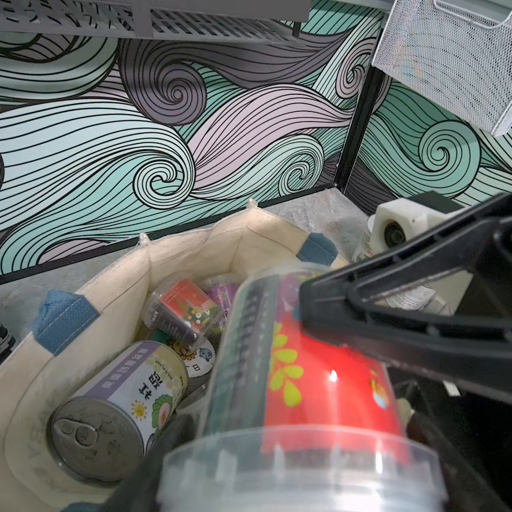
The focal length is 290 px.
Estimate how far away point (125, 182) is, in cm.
49.4
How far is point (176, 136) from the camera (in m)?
0.498
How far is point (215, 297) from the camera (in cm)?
34.5
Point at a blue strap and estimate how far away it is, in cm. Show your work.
Location: (67, 313)
Endpoints: (44, 302), (76, 335)
Span in pixels = √((76 - 44)² + (335 - 302)²) = 46 px
Real span ≈ 3.1 cm
Distance = focal length · real span / span in pixels = 290 · 3.1 / 46 = 19.5 cm
